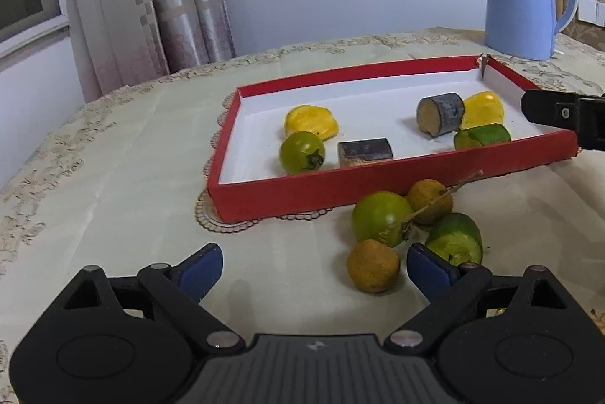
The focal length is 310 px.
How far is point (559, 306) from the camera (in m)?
0.06
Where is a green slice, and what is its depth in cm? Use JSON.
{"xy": [481, 137], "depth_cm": 20.5}
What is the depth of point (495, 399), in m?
0.04
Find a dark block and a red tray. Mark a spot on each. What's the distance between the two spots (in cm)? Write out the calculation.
Dark block: pixel (365, 154), depth ~ 20.1 cm
Red tray: pixel (393, 178), depth ~ 19.7 cm
Difference in the image plane ~ 2.3 cm
Depth difference = 20.1 - 19.7 = 0.4 cm
Straight-line distance = sqrt(difference in the image plane**2 + depth difference**2) = sqrt(2.3**2 + 0.4**2) = 2.3 cm
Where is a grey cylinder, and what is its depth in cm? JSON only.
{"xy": [440, 113], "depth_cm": 24.5}
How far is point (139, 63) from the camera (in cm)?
73.0
